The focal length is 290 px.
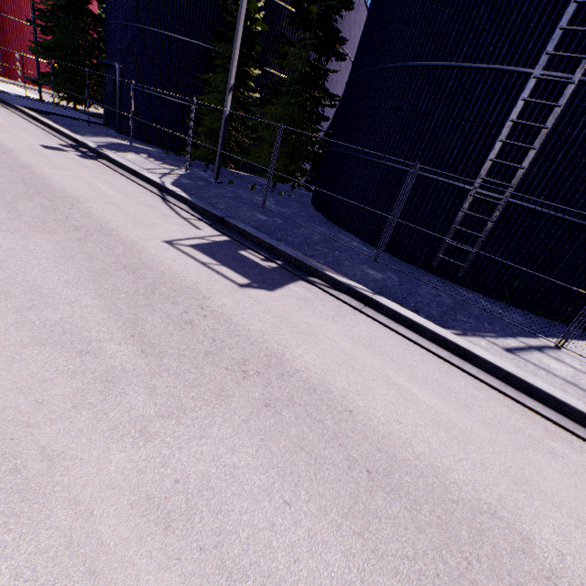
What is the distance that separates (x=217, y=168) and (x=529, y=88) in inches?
458

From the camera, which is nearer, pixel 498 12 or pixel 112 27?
pixel 498 12

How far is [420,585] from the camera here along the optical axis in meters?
2.32

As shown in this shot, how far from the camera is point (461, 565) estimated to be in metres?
2.53

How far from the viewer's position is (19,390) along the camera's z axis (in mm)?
2783

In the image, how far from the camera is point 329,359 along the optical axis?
4.57m

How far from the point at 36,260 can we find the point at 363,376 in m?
5.47

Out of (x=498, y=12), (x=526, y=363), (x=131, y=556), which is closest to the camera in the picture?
(x=131, y=556)

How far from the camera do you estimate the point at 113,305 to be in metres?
4.26

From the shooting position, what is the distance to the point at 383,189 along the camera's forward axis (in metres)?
11.1

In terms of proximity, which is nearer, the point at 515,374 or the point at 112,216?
the point at 515,374

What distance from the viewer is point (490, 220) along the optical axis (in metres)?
8.86

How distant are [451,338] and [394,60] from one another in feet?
34.4

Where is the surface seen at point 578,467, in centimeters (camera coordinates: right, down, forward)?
(390, 239, 401)

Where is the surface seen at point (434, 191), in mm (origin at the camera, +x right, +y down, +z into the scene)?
(4756, -3402, 9852)

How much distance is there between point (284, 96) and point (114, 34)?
12.6 m

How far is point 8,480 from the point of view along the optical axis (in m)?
2.17

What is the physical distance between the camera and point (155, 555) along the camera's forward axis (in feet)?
6.69

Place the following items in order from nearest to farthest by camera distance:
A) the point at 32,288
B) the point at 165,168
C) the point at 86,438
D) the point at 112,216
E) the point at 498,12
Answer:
the point at 86,438 < the point at 32,288 < the point at 112,216 < the point at 498,12 < the point at 165,168

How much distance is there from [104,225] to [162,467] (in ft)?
19.4

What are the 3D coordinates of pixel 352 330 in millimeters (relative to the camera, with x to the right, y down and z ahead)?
(1137, 720, 5555)

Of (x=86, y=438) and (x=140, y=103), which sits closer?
(x=86, y=438)

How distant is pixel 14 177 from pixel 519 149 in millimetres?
13826
